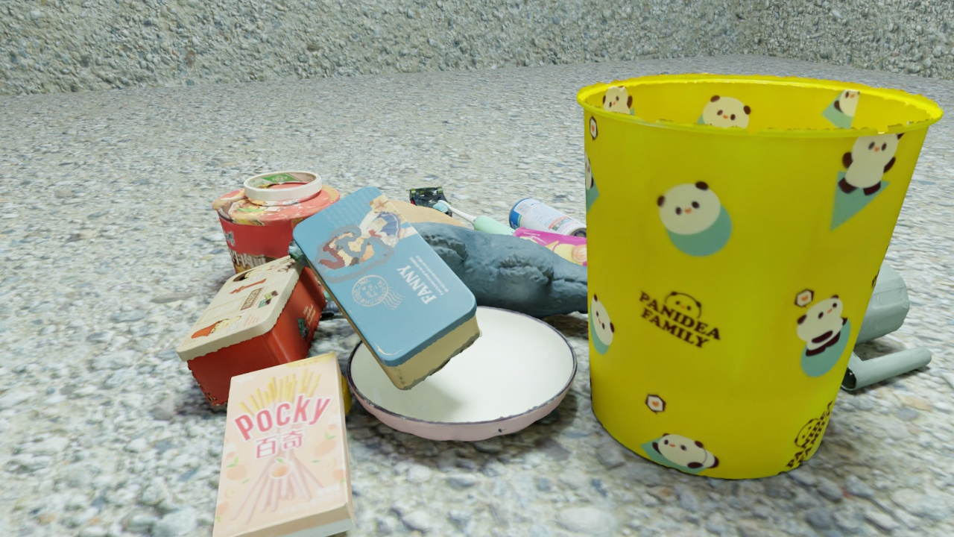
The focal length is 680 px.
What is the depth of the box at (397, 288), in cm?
55.1
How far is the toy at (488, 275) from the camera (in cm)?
68.7
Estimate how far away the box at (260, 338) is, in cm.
62.8
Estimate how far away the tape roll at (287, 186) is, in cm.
78.0
